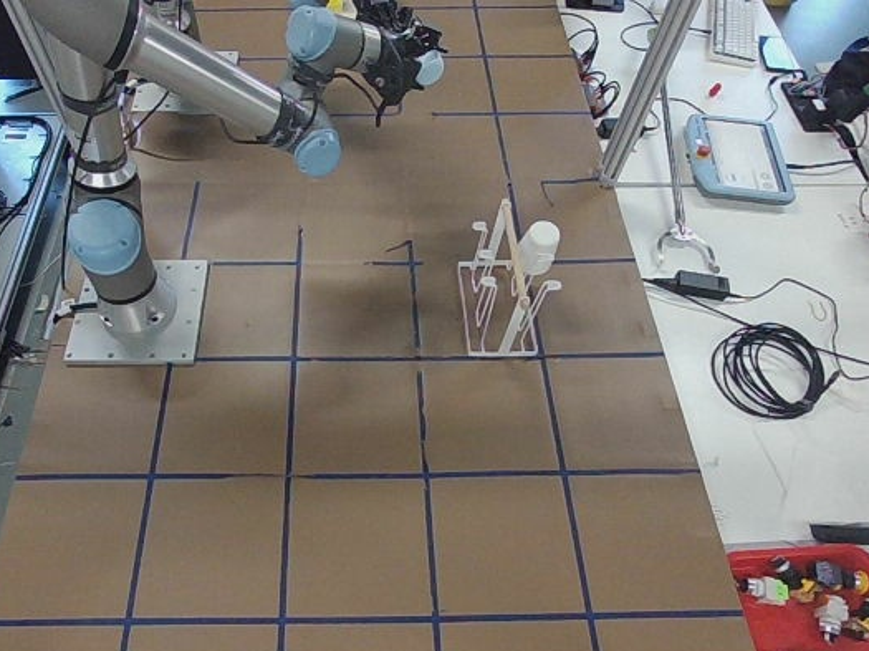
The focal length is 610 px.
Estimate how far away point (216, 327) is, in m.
1.222
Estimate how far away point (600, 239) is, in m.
1.324
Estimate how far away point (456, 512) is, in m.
1.026
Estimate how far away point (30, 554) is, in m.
1.001
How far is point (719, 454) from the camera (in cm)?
115.6
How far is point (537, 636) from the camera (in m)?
0.929
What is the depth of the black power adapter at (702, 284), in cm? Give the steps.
Physical size: about 11.3 cm
Opposite edges: (676, 280), (729, 288)
Size in the image = sqrt((729 - 676)^2 + (288 - 280)^2) = 54 px
Depth = focal length * physical size / size in the image = 610 * 11.3 / 54 = 127.6 cm
